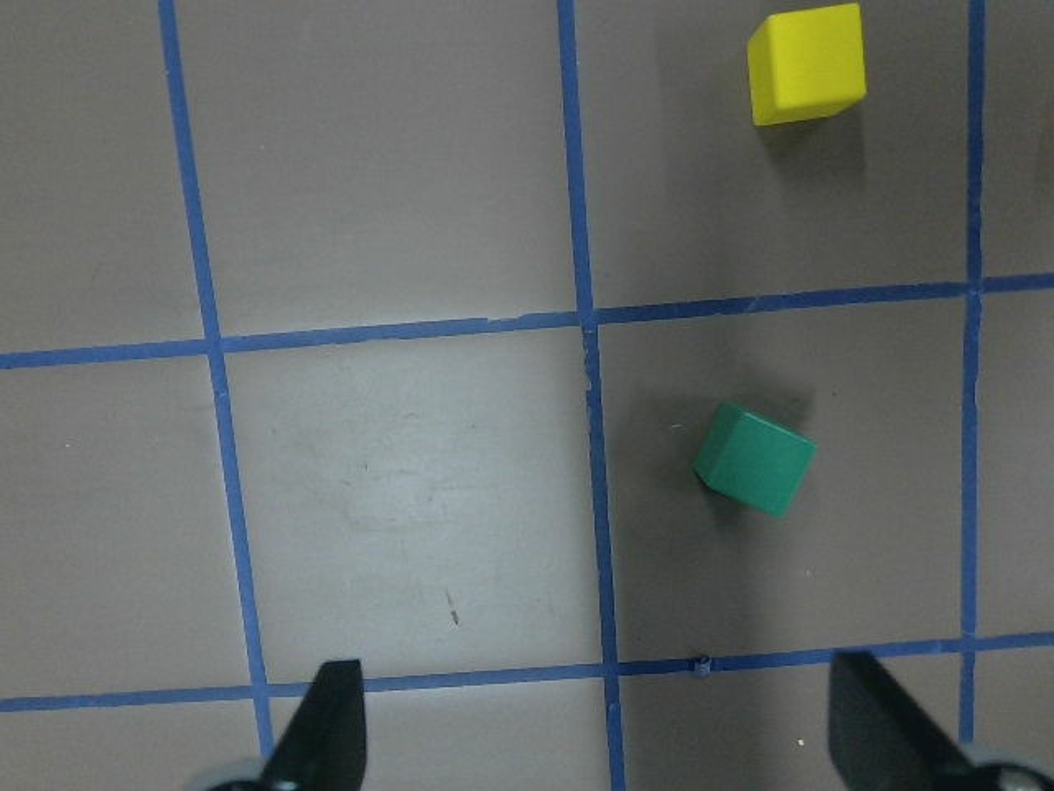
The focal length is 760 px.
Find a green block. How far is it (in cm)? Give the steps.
Pixel: (756, 458)
Edges: (705, 438), (802, 482)
Size in the image = sqrt((802 - 705)^2 + (482 - 438)^2) = 107 px
Actual size ≈ 6.3 cm
Distance = focal length * actual size / size in the image = 760 * 6.3 / 107 = 44.7 cm
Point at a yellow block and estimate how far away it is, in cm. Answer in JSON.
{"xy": [806, 61], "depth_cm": 41.3}
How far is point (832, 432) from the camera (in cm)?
49.4
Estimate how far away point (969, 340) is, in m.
0.48
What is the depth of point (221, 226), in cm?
48.0
